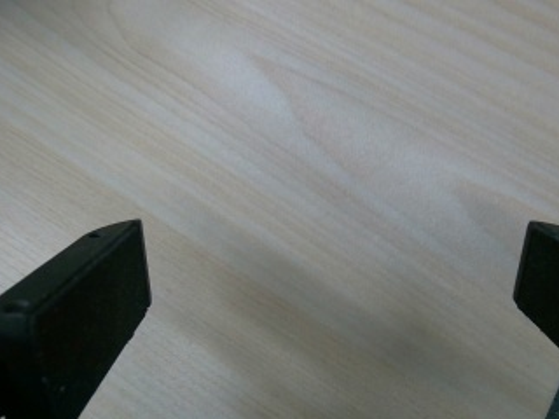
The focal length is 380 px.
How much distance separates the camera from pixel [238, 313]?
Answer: Depth: 5.0 in.
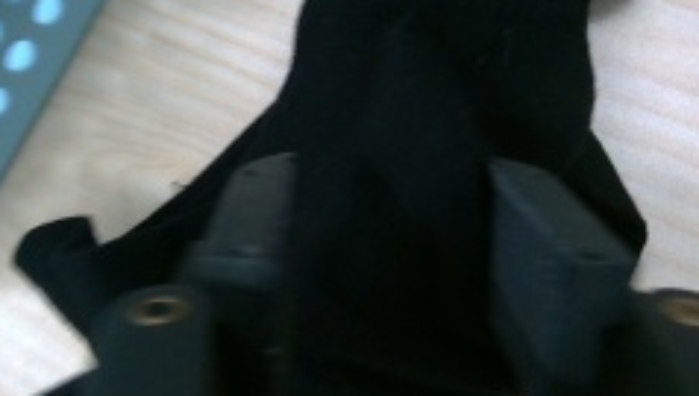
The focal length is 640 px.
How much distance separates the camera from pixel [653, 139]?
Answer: Depth: 6.6 in.
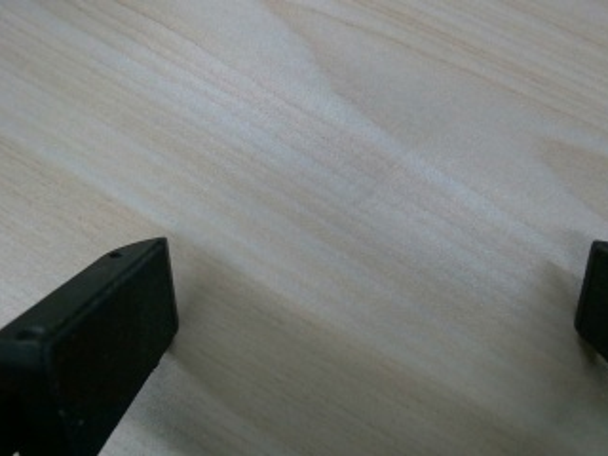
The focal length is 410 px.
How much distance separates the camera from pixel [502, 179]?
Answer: Depth: 4.0 in.
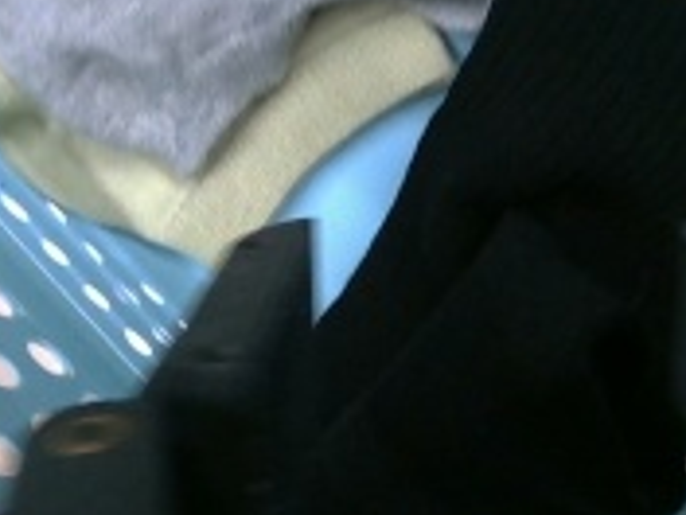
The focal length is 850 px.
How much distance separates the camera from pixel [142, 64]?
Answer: Depth: 6.3 in.
